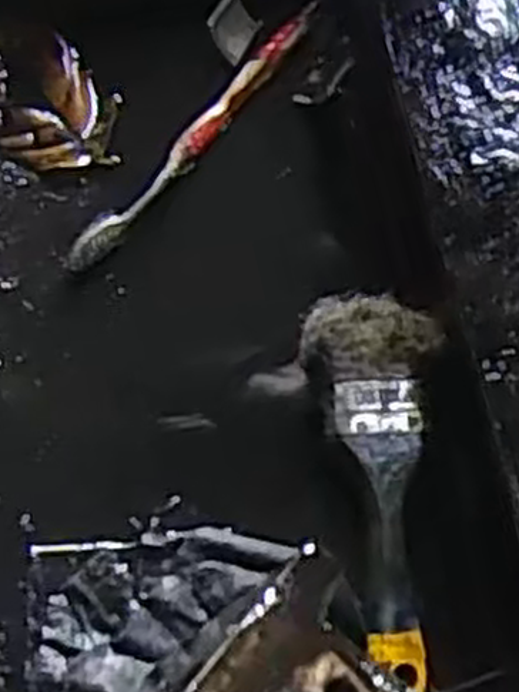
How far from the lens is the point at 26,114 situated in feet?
1.65

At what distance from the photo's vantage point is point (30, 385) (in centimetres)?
48.1

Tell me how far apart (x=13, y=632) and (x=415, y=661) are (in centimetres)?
16.0

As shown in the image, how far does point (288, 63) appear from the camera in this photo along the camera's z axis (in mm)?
508

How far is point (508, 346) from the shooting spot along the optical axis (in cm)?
50.7

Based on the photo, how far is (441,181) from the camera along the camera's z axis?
51.7cm

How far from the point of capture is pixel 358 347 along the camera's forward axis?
0.46 meters

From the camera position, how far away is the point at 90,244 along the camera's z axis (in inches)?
19.00

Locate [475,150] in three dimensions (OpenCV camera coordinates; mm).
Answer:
(100, -91, 522)

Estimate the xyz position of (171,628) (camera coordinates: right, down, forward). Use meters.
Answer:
(-0.036, 0.112, 0.465)

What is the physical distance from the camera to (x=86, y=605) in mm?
469

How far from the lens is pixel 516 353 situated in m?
0.51

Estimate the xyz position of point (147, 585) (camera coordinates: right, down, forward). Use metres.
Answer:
(-0.046, 0.096, 0.470)
